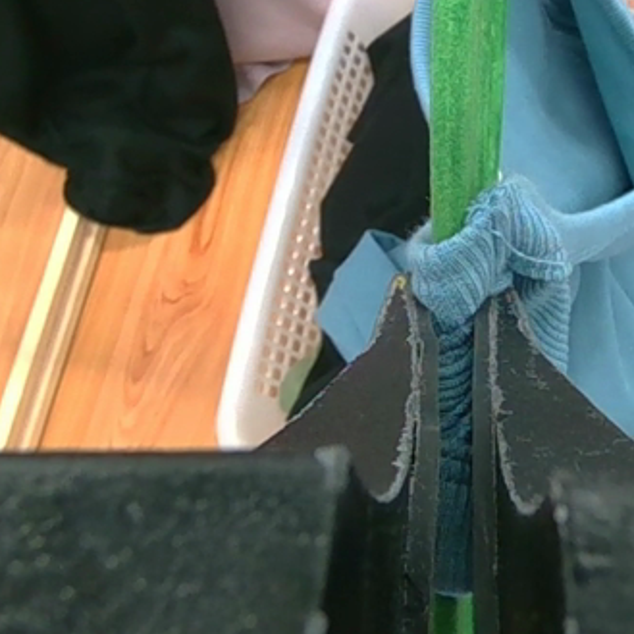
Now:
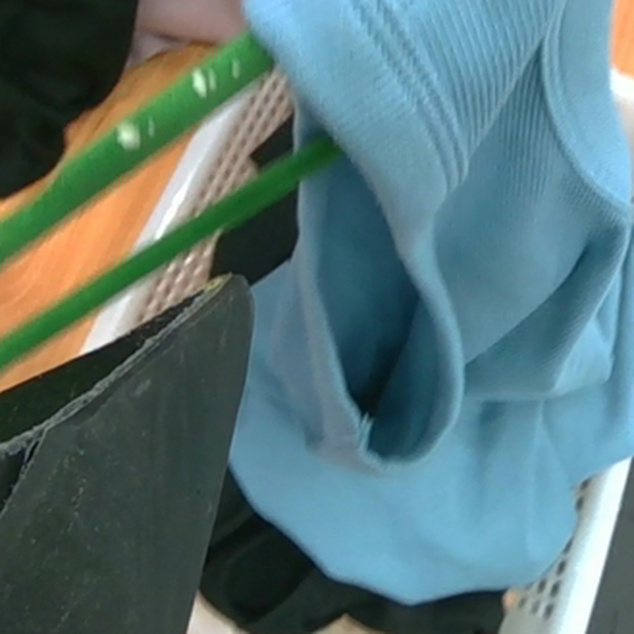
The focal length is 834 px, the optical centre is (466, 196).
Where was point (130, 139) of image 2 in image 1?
moved
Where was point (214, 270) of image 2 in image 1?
[326, 229]
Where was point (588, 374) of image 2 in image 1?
out of view
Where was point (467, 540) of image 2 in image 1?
hidden
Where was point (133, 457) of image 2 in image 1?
on the gripper
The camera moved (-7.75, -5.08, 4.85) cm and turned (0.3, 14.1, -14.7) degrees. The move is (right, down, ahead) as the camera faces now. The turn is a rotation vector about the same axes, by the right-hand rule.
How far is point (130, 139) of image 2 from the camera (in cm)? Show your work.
In image 1: it moved, so can't triangulate
Depth by eye ≈ 12.4 cm
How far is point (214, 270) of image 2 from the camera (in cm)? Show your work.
In image 1: (326, 229)
Lens distortion: small
Corrected for the turn = (326, 229) rotated by (-0.3, -14.1, 14.7) degrees = (99, 169)
Disparity in x = 99 - 214 = -115 px
Pixels from centre = 99 - 466 = -367 px
Depth = (focal length * move right - pixels from centre * move ahead) / disparity = (834 * (-7.75) - (-367) * 4.85) / (-115) = (-6463.5 - (-1779.95)) / (-115) = -4683.55 / (-115) = 40.7 cm
